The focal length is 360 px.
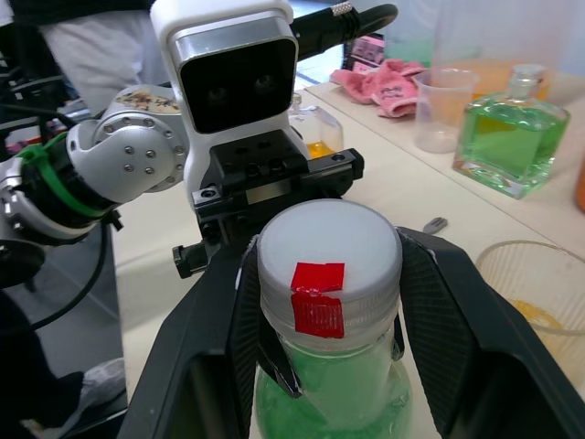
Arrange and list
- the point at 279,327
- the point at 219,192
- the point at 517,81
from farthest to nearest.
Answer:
the point at 517,81
the point at 219,192
the point at 279,327

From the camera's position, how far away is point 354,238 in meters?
0.089

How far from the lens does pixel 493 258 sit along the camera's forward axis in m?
0.222

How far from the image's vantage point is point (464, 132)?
0.413 meters

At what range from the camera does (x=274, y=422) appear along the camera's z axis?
0.384 ft

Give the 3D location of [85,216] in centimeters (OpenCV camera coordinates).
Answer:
(-13.8, 0.0, 23.5)

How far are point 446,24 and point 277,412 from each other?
0.542m

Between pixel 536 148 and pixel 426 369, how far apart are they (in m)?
0.376

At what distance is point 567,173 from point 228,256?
489mm

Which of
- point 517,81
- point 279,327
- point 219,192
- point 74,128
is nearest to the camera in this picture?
point 279,327

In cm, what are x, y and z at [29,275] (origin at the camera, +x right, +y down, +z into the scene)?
(-18.3, 4.2, 24.5)

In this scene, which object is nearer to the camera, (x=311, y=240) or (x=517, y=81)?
(x=311, y=240)

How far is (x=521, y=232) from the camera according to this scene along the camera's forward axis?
0.357 m

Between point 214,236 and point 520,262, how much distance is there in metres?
0.194

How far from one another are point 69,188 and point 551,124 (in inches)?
16.72

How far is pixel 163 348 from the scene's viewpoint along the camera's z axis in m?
0.061

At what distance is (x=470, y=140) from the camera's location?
16.12 inches

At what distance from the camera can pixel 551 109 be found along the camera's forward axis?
1.194 feet

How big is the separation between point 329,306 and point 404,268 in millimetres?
23

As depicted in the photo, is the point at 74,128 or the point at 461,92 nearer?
the point at 74,128

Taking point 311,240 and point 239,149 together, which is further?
point 239,149

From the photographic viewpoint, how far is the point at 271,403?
0.118m

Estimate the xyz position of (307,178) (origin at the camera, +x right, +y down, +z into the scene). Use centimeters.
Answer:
(0.6, -1.5, 14.6)
